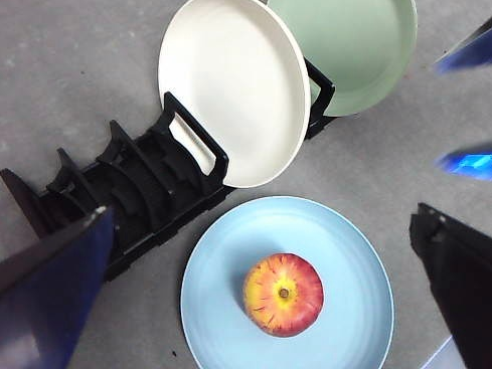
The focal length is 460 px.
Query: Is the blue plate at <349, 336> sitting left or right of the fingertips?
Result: The blue plate at <349, 336>? right.
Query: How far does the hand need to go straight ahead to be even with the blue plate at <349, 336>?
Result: The blue plate at <349, 336> is 22.0 centimetres ahead.
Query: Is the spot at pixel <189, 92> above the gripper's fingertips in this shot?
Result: Yes.
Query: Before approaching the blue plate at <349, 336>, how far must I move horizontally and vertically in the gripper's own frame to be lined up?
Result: The gripper should go 8.0 centimetres to the right and 26.2 centimetres down.
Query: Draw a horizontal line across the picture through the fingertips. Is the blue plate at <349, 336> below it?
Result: Yes.
